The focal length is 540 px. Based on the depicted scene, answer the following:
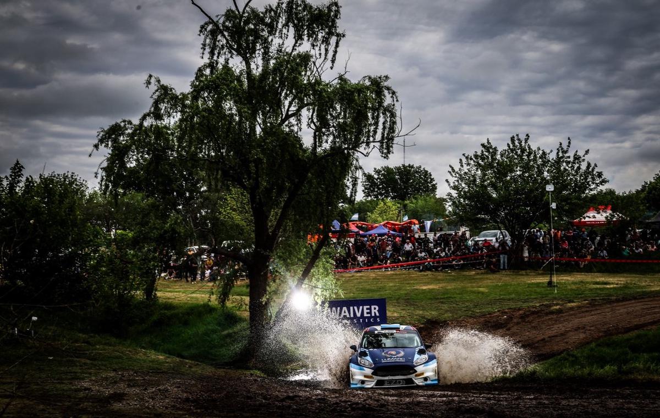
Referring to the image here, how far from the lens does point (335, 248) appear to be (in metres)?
21.5

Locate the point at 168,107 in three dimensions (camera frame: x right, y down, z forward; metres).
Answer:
(-5.54, -3.48, 18.64)

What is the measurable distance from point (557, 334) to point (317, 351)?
839 centimetres

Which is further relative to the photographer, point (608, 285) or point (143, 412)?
point (608, 285)

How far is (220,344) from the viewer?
22734mm

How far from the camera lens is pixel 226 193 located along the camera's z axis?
23297 mm

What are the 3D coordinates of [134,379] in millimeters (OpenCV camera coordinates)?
(-5038, 4393, 14039)

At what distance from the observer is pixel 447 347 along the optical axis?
17.0 metres

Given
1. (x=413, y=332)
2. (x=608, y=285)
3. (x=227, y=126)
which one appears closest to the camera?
(x=413, y=332)

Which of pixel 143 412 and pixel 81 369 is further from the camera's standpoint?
pixel 81 369

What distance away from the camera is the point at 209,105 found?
57.5 feet

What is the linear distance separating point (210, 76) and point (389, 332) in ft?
32.8

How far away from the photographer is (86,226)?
76.2 feet

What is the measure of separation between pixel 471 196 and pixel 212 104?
26281mm

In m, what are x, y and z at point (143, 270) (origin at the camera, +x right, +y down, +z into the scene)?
(-6.72, 2.22, 19.62)

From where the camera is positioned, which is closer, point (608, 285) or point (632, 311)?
point (632, 311)

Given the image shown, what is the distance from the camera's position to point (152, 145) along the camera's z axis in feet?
60.0

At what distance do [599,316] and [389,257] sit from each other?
80.4 feet

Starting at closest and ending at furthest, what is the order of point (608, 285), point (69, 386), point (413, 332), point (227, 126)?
point (69, 386) < point (413, 332) < point (227, 126) < point (608, 285)

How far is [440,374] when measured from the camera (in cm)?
1498

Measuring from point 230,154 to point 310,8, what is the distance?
19.9ft

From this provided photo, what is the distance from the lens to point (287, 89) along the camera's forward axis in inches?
714

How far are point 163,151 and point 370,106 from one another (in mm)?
7186
